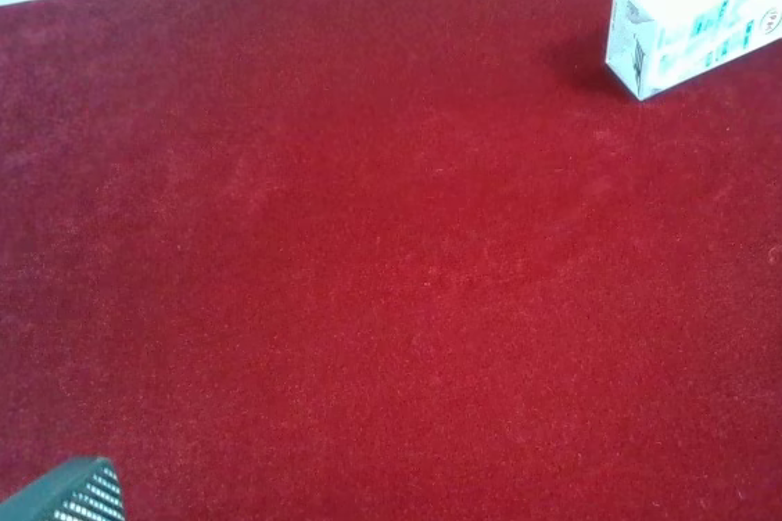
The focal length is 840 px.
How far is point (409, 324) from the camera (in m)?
0.434
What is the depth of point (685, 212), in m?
0.464
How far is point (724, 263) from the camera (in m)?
0.444
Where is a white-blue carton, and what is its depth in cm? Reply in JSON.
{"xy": [700, 24], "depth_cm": 48.4}
